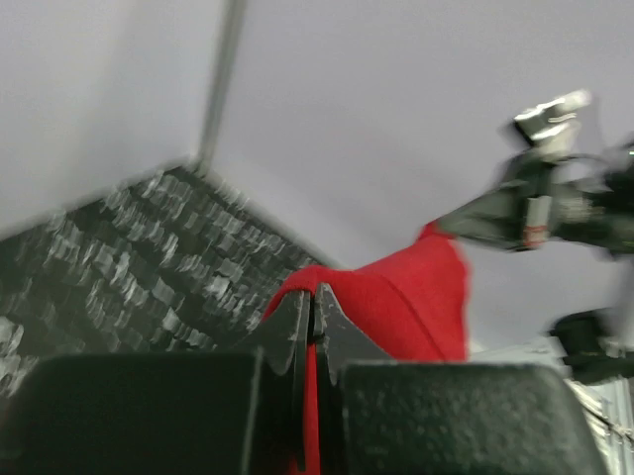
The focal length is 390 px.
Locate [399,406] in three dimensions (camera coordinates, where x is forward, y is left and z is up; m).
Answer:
(0.031, -0.007, -0.014)

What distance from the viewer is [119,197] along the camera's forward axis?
2.980 ft

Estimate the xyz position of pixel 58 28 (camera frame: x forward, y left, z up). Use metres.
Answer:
(0.590, 0.401, 0.329)

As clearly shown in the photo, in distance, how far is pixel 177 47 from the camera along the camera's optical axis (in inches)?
32.08

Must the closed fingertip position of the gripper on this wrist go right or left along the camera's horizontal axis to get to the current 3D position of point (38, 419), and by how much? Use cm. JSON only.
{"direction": "left", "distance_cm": 2.1}

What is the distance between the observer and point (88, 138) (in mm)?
757

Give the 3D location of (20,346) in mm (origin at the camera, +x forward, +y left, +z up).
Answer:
(608, 475, -169)

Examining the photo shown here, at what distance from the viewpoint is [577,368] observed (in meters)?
0.540

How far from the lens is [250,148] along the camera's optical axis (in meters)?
1.000

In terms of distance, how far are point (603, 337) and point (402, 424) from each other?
0.631 m

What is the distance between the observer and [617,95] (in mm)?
607

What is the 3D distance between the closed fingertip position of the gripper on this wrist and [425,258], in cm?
18.8

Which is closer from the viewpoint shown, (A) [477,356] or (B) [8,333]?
(B) [8,333]

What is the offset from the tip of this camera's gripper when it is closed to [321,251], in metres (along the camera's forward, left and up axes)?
(0.884, -0.010, -0.009)

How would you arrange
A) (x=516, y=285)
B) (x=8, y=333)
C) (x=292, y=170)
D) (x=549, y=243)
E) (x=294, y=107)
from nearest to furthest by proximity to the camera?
(x=8, y=333), (x=549, y=243), (x=516, y=285), (x=294, y=107), (x=292, y=170)

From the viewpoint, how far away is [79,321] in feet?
2.198

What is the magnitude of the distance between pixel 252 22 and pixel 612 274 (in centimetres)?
89.9

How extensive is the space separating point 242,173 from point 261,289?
1.159 feet

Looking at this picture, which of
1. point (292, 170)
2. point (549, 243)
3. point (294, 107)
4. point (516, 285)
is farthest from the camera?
point (292, 170)

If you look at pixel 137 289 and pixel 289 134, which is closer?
pixel 137 289

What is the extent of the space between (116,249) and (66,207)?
148 millimetres

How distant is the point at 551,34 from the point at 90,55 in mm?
768

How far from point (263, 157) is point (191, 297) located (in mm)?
407

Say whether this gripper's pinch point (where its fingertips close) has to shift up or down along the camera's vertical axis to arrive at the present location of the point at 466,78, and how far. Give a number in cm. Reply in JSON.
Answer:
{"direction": "up", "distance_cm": 31.6}

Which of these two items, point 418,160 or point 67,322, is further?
point 418,160

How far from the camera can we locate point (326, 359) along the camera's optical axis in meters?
0.075

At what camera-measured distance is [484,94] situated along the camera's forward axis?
697 millimetres
